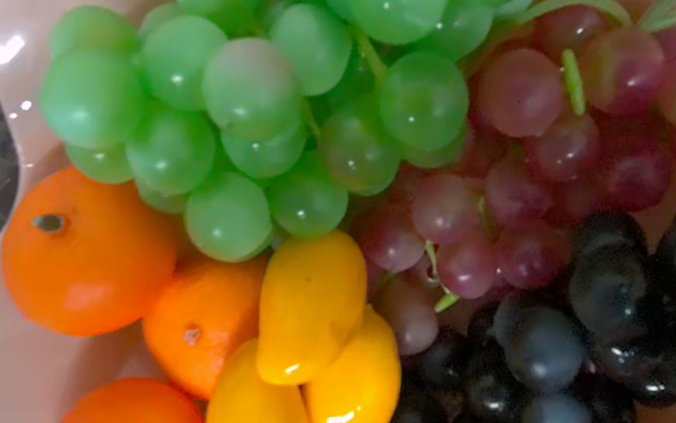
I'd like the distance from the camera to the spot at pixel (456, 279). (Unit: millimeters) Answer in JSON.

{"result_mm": 160}

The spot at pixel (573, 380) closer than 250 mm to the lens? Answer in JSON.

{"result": true}

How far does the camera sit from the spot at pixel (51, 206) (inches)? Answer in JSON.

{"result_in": 6.0}

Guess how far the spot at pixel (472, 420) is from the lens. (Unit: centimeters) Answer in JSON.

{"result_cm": 16.2}

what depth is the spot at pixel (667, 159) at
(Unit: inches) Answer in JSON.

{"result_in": 5.0}

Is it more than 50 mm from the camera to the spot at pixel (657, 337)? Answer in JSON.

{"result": true}

